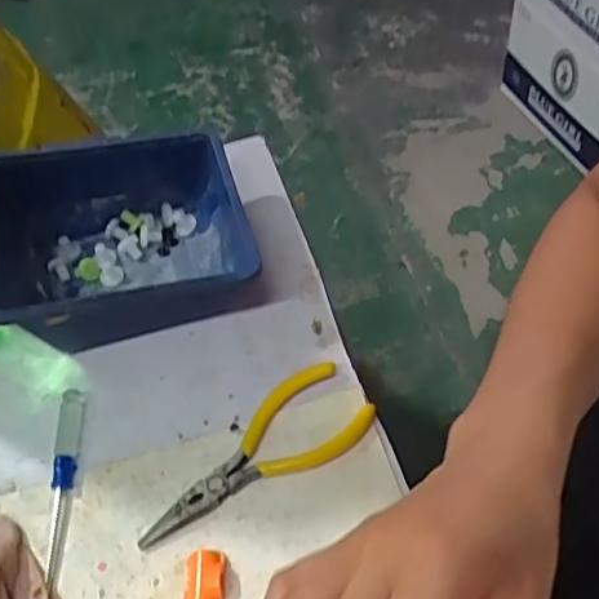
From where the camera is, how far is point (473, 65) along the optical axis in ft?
4.792

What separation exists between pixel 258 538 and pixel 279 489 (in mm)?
26

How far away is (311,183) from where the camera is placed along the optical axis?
4.539 feet

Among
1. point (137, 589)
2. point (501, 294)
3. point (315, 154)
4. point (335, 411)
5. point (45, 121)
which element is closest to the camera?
point (137, 589)

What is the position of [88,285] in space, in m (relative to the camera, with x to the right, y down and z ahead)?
(-0.125, -0.008, 0.432)

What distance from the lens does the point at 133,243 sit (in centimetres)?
44.5

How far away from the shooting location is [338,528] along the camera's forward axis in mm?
339

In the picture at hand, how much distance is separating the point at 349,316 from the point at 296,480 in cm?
86.7

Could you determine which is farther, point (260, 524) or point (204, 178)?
point (204, 178)

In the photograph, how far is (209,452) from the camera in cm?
36.7

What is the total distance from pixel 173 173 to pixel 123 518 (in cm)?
21.0

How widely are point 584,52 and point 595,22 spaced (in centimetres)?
8.5

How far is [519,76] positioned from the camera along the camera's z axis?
1374mm

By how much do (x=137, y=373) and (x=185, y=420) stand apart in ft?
0.147

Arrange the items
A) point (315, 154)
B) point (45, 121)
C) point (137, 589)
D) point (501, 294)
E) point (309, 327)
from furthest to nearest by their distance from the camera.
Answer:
point (315, 154), point (501, 294), point (45, 121), point (309, 327), point (137, 589)

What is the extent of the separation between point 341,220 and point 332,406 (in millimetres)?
979

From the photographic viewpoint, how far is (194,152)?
443mm

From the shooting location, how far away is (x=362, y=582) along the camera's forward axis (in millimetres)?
229

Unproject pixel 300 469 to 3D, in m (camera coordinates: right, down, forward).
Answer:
(0.000, 0.084, 0.353)

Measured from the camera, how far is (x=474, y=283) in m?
1.212

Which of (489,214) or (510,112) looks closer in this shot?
(489,214)

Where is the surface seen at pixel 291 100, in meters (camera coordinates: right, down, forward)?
(-0.016, -0.394, 1.455)

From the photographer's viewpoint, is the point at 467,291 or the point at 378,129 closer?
the point at 467,291
